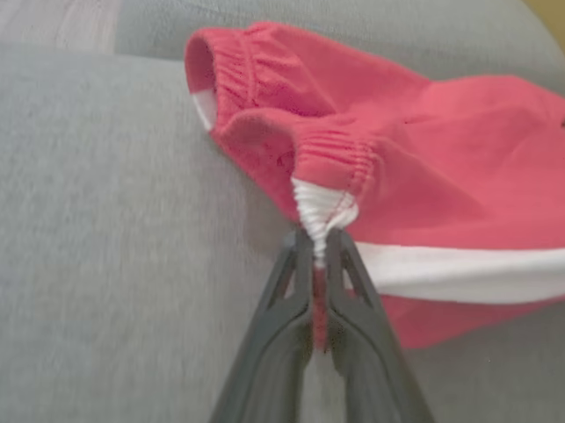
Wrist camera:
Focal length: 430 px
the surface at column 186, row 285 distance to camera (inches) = 7
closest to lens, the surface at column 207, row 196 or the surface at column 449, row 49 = surface at column 207, row 196
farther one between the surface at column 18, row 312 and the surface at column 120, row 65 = surface at column 120, row 65
